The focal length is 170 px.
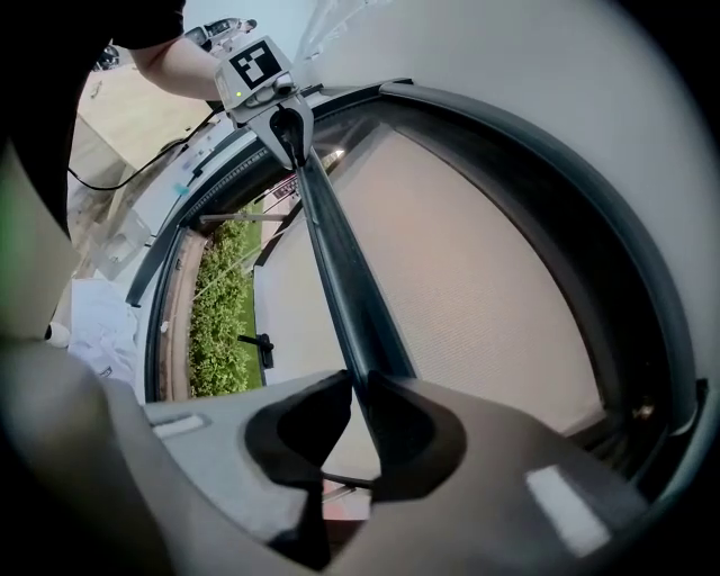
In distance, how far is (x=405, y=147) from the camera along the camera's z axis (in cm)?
36.3

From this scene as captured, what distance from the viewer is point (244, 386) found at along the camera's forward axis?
123.34 inches

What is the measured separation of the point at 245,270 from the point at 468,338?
18.275ft

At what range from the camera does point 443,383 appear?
0.756ft

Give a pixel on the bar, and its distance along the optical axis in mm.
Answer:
(338, 270), 141 mm

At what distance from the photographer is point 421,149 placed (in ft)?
1.103

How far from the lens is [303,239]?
548 millimetres

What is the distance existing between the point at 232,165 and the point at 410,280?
587 millimetres

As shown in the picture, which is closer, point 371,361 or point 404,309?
point 371,361

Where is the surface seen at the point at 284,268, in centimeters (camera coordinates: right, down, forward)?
(-28.3, -6.5, 59.3)

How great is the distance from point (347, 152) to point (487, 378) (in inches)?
25.26

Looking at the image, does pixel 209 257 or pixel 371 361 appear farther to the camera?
pixel 209 257

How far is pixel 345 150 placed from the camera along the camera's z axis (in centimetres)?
43.9

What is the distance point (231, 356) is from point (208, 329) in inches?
32.96

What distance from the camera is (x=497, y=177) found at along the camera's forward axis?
19.3 centimetres

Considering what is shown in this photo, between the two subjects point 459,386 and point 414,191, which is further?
point 414,191

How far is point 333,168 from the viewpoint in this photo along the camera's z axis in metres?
0.470

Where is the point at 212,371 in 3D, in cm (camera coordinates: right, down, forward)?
(-342.1, 197.5, 290.5)
